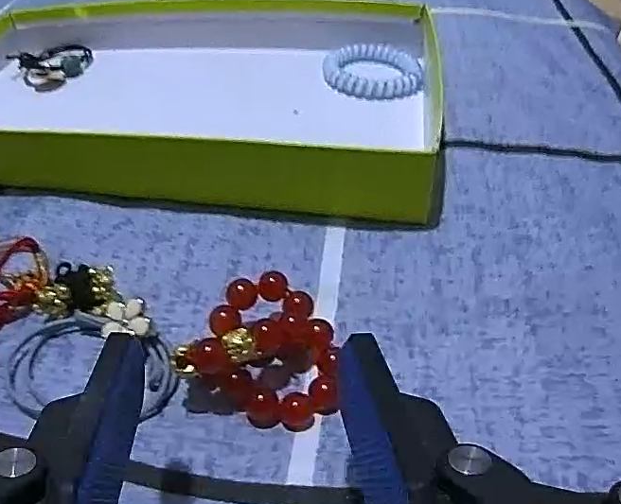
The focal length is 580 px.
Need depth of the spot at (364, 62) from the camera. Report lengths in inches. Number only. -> 12.5
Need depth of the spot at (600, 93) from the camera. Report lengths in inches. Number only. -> 11.5
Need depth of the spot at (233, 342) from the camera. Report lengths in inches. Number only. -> 6.2
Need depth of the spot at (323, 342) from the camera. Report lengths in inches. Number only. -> 6.8
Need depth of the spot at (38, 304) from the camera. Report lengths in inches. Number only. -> 7.2
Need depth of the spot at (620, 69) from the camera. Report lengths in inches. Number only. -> 12.4
